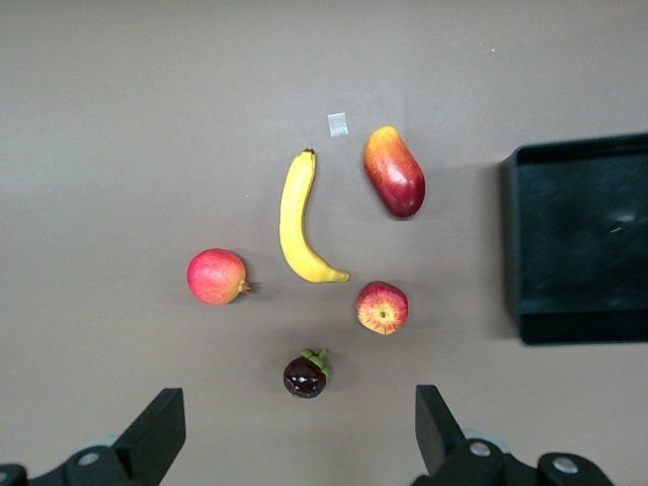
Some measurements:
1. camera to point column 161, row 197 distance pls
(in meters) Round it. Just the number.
0.57
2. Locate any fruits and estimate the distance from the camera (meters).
column 304, row 378, 0.54 m
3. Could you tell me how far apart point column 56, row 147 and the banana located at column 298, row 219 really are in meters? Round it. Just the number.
0.37
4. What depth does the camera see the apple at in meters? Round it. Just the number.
0.51
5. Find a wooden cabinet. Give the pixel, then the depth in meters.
not in this picture
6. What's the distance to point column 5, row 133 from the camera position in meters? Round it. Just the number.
0.56
